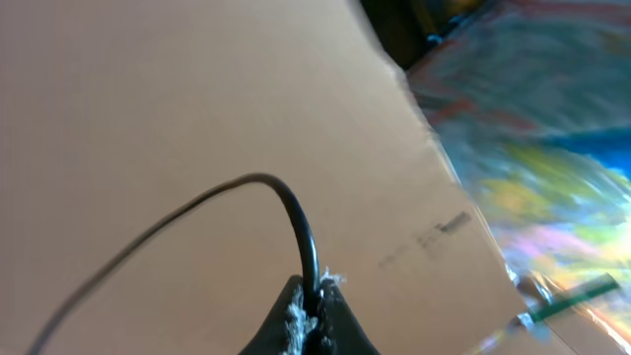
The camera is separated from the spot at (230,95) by 449 mm.
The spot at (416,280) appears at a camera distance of 785 mm.
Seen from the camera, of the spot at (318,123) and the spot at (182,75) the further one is the spot at (318,123).
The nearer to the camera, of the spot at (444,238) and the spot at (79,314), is the spot at (79,314).
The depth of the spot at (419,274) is 780 mm.
